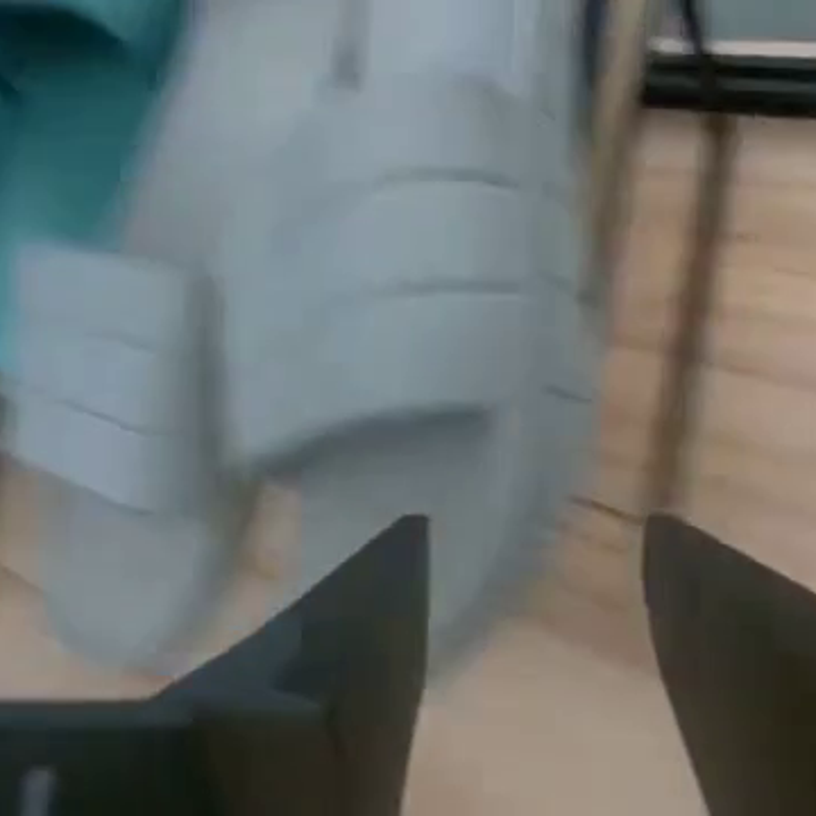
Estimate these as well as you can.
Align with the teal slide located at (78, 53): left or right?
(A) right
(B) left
(B)
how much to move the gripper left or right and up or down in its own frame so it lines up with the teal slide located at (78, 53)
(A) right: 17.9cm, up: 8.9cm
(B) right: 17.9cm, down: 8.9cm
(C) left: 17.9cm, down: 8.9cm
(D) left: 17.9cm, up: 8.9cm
(D)
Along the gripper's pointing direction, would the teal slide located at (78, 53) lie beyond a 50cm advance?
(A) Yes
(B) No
(B)
